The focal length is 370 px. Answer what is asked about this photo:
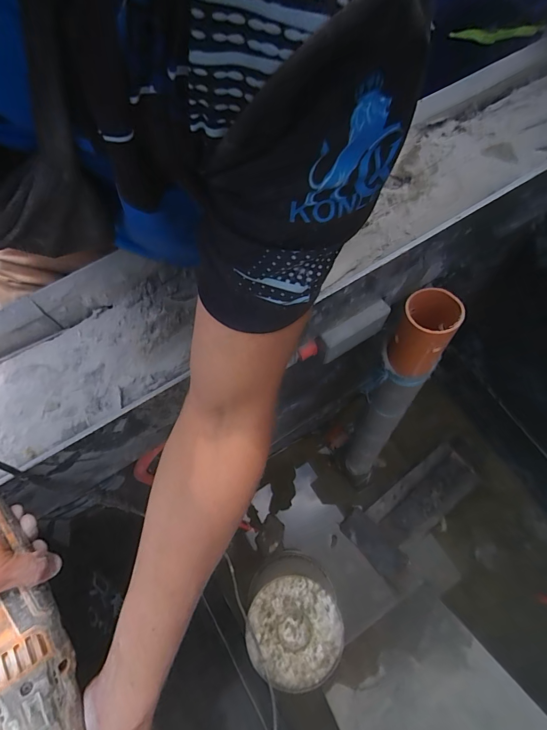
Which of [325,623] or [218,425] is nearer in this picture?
[218,425]

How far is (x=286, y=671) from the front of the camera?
0.930 metres

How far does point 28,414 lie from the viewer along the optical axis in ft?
1.525

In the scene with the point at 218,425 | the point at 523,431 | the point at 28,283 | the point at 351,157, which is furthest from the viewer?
the point at 523,431

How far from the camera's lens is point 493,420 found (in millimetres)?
1274

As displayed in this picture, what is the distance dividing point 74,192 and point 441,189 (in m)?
0.509

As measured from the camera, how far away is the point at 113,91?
6.56 inches

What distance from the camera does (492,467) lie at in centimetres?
135.7

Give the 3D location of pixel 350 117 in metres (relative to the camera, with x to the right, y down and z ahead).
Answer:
(0.034, -0.109, 0.160)

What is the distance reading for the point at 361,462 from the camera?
115.9 cm

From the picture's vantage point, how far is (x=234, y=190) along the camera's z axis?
18.2cm

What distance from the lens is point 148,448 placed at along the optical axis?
50.8 centimetres

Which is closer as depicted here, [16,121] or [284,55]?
[284,55]

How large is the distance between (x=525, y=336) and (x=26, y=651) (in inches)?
45.01

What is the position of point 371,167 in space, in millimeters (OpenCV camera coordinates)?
(49, -98, 183)

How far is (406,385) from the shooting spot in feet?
2.181

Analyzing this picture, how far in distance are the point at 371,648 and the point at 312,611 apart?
1.122 feet

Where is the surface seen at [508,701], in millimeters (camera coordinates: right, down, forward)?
(570, 818, 887)

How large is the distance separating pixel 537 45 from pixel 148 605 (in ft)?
3.584

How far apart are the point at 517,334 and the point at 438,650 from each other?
0.923 m

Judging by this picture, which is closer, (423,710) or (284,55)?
(284,55)

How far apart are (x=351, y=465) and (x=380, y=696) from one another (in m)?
0.640

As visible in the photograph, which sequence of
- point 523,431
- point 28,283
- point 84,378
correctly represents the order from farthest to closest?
point 523,431
point 28,283
point 84,378
